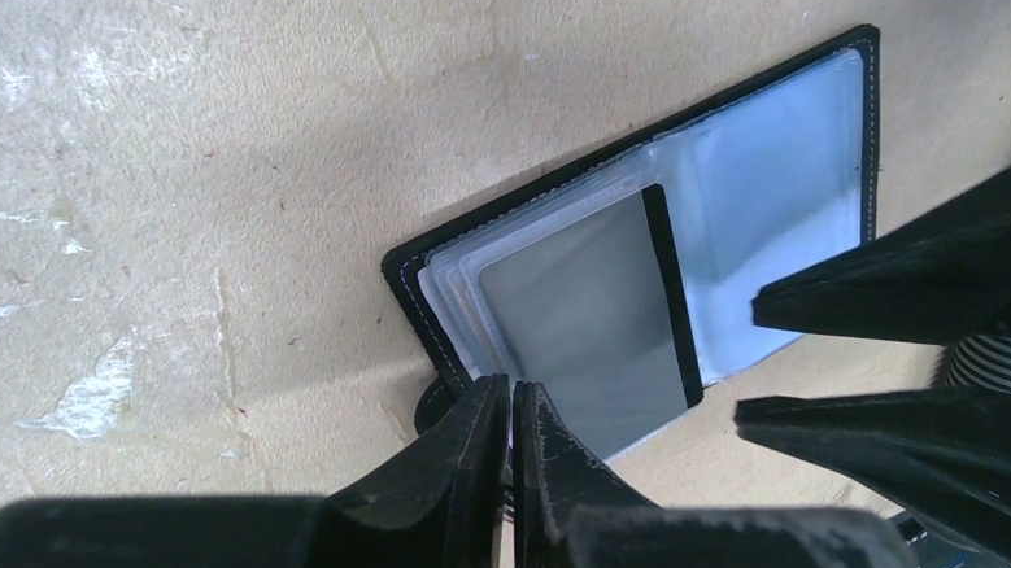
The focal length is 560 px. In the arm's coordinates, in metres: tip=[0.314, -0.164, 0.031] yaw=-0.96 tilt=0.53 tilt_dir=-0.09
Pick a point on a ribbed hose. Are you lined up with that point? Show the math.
Ribbed hose: pixel (1007, 365)
Spot straight below the gripper: (497, 364)
Gap right in the picture ≈ 0.224 m
Gap up in the picture ≈ -0.040 m
Picture right, in the arm's axes = (cos(yaw), sin(yaw)) = (cos(-0.96), sin(-0.96)) = (0.574, -0.819)
Picture up, in the arm's axes = (-sin(yaw), cos(yaw)) = (0.819, 0.574)
Move = gap right × picture right + gap up × picture up = 0.224 × (0.574, -0.819) + (-0.040) × (0.819, 0.574) = (0.096, -0.206) m
New position = tip + move = (0.314, -0.164) + (0.096, -0.206) = (0.410, -0.370) m
Length of the move = √(0.096² + (-0.206)²) = 0.227 m
Lined up (within 0.02 m)? 0.227 ≥ 0.02, so no
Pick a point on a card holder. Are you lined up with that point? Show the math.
Card holder: pixel (752, 166)
Spot straight below the gripper: (497, 364)
Gap right in the picture ≈ 0.082 m
Gap up in the picture ≈ 0.050 m
Picture right, in the arm's axes = (cos(yaw), sin(yaw)) = (cos(-0.96), sin(-0.96)) = (0.574, -0.819)
Picture up, in the arm's axes = (-sin(yaw), cos(yaw)) = (0.819, 0.574)
Move = gap right × picture right + gap up × picture up = 0.082 × (0.574, -0.819) + 0.050 × (0.819, 0.574) = (0.088, -0.038) m
New position = tip + move = (0.314, -0.164) + (0.088, -0.038) = (0.402, -0.202) m
Length of the move = √(0.088² + (-0.038)²) = 0.096 m
Lined up (within 0.02 m)? 0.096 ≥ 0.02, so no
